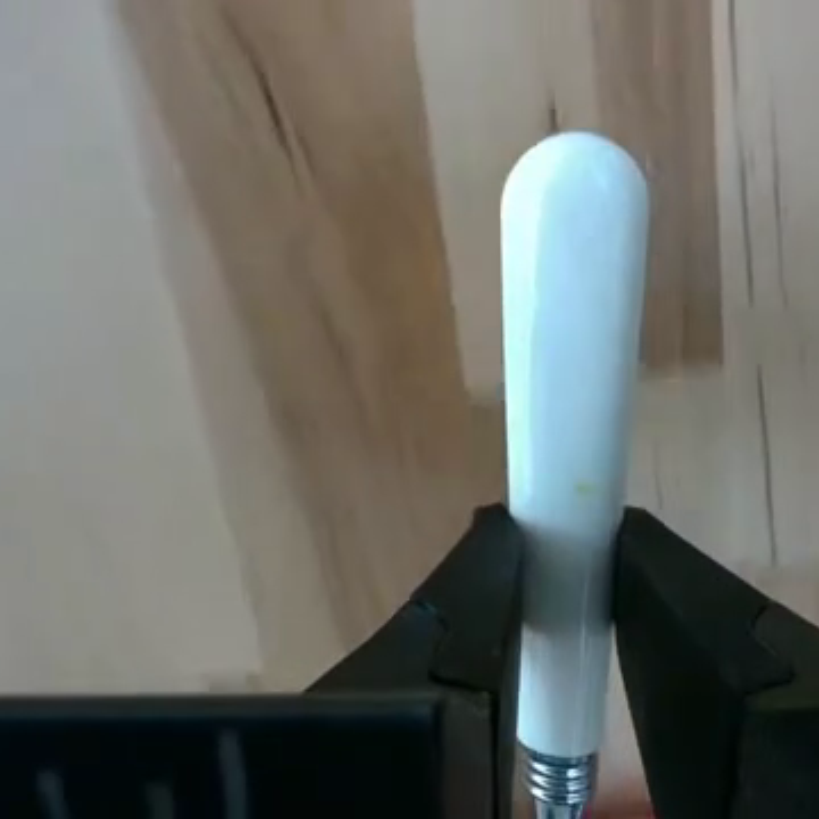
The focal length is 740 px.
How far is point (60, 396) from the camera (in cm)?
12.3
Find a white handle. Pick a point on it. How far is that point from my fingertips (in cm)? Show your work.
Where the fingertips would meet: at (573, 545), depth ~ 11.0 cm
White handle: at (574, 201), depth ~ 8.8 cm
Forward = object depth - fingertip depth = 8.8 - 11.0 = -2.2 cm
Right of the fingertips ~ -0.2 cm
Down from the fingertips ~ -4.5 cm
Distance = sqrt(forward**2 + right**2 + down**2) = sqrt((-2.2)**2 + (-0.2)**2 + (-4.5)**2) = 5.0 cm
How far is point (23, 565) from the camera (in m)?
0.13
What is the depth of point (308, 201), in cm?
11.7
